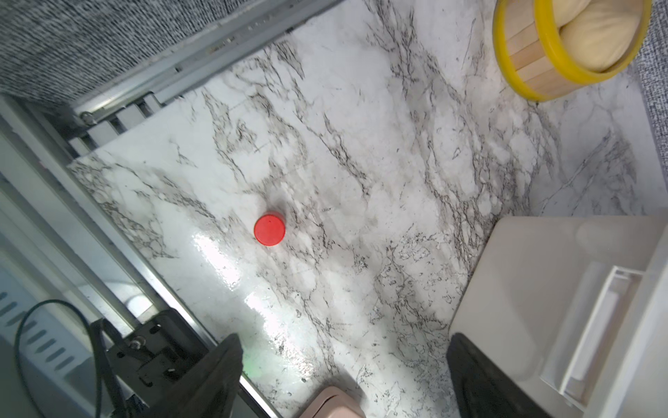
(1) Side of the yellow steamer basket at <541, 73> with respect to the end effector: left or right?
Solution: Confirmed: right.
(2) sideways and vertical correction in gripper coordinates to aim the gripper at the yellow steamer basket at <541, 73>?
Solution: Shift 24.3 cm right and 10.5 cm up.
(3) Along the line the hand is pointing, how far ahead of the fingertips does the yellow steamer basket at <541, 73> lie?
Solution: About 25.9 cm.
